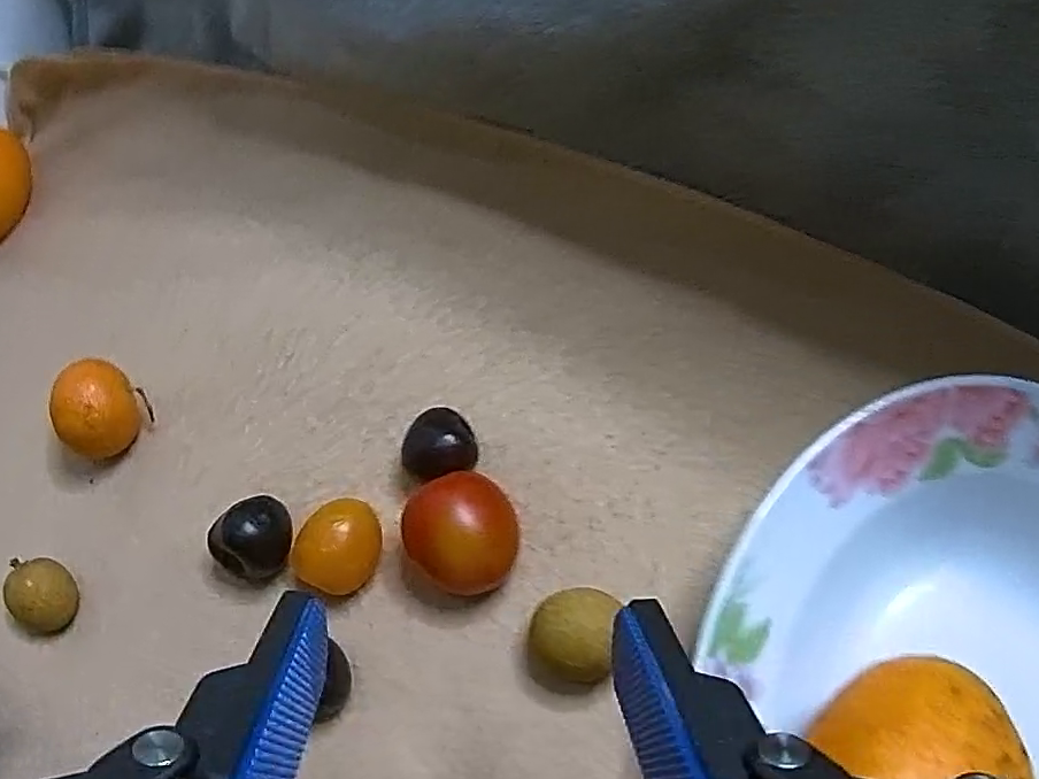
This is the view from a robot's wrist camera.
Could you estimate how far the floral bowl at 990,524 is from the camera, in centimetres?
about 16.1 centimetres
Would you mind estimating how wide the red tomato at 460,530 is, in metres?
about 0.033 metres
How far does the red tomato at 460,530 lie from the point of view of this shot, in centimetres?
about 18.2 centimetres
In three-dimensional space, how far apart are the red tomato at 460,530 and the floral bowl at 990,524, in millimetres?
about 153 millimetres
